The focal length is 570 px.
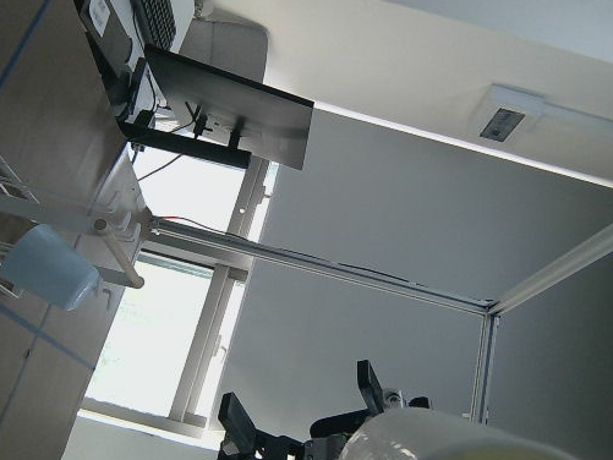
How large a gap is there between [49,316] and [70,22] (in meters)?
0.49

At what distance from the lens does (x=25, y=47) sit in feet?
2.30

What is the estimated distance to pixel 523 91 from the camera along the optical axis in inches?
100.74

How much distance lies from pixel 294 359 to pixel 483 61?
1524 mm

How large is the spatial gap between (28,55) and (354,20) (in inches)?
74.08

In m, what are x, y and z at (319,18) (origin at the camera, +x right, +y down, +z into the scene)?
(0.056, -0.886, 2.431)

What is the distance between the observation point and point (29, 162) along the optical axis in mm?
781

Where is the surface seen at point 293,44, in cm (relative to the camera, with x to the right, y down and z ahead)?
(-6.1, -83.9, 261.6)

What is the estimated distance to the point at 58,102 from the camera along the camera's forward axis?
81.8 cm

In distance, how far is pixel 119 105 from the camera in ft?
4.04

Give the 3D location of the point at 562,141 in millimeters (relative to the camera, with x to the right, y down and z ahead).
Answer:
(1234, -427, 2777)

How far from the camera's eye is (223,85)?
3.428ft

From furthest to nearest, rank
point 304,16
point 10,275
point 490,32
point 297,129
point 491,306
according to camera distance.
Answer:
point 304,16, point 490,32, point 491,306, point 297,129, point 10,275

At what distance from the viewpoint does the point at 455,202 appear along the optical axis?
2.91 metres

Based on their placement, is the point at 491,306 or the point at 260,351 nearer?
the point at 491,306

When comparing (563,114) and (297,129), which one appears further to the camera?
(563,114)

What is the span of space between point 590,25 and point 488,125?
23.28 inches

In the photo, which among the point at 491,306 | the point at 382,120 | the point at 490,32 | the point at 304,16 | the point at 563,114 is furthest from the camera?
the point at 382,120

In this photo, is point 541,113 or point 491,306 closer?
point 491,306

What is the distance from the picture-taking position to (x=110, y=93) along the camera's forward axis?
45.62 inches

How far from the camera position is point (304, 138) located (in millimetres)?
1209

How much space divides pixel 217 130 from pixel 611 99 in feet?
6.38

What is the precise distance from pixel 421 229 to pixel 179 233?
1.67 m
